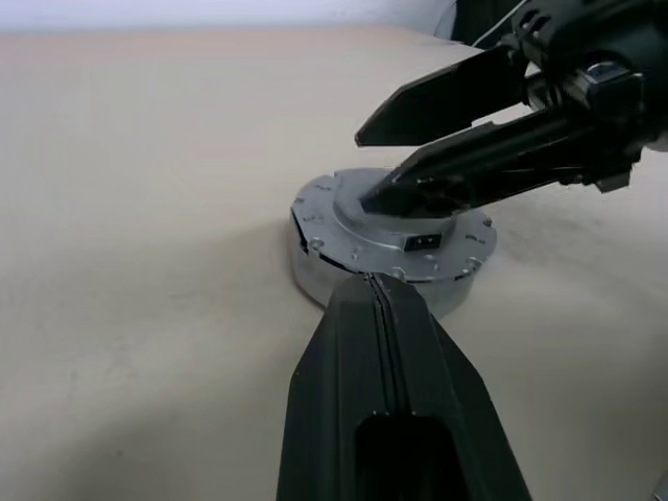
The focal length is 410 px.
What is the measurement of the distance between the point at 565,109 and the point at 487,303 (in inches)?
3.67

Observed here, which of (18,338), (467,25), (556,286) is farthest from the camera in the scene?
(467,25)

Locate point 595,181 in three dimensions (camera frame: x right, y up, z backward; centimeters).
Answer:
(8.5, 2.3, -13.3)

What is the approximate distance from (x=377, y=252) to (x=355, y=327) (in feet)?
0.307

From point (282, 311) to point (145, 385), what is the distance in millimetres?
58

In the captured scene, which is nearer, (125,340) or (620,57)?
(620,57)

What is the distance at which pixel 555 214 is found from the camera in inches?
10.26

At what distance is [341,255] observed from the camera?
6.26 inches

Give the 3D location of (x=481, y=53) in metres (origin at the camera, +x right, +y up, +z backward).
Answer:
(0.061, 0.082, -0.169)

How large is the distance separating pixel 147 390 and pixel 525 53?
17.8cm

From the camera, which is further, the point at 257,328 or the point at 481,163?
the point at 257,328

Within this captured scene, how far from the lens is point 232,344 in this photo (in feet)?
0.513

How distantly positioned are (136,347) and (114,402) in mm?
23

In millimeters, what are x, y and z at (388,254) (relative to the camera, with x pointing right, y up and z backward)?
(22, -1, -162)

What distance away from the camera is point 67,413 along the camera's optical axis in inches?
5.04

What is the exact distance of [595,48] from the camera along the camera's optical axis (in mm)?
117

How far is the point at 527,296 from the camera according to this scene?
19.5 cm

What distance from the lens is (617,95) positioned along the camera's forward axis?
113 millimetres

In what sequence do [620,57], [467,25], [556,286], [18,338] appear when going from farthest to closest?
[467,25] > [556,286] > [18,338] > [620,57]

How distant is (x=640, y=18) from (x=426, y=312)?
11.2 cm

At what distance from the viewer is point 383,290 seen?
82 millimetres

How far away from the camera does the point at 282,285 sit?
0.186 metres
